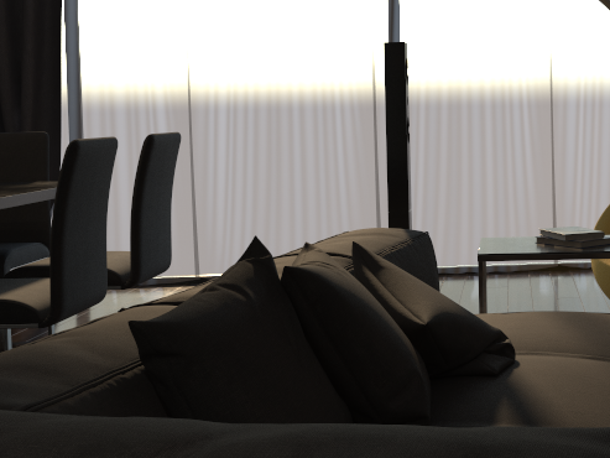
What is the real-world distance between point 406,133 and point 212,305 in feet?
6.58

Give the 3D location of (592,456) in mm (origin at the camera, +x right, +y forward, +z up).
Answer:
(284, 1074, -230)

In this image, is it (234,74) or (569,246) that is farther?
(234,74)

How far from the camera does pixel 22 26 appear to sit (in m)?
6.65

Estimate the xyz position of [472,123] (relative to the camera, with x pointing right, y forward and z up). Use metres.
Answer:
(1.02, 6.72, 0.65)

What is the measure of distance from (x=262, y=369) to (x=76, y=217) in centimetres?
195

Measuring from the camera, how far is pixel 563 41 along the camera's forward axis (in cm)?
660

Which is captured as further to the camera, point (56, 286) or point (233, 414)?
point (56, 286)

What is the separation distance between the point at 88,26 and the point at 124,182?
94 centimetres

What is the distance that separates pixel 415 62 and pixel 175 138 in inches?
102

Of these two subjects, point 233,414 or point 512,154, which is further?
point 512,154

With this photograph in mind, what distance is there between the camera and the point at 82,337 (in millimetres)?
1887

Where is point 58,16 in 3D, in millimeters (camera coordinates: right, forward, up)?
(-1380, 6675, 1228)

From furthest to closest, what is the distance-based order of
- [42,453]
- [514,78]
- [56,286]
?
[514,78], [56,286], [42,453]

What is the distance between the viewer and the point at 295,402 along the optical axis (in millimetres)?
1830

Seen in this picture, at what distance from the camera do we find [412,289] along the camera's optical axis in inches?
98.1

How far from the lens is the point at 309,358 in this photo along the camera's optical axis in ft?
6.33

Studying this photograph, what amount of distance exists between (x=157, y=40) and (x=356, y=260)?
4425 mm

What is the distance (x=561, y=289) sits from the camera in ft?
20.0

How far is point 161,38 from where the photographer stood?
22.4 ft

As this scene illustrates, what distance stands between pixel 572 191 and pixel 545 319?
381 centimetres

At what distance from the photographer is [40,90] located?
6768 millimetres

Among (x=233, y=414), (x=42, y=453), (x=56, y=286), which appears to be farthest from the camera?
(x=56, y=286)
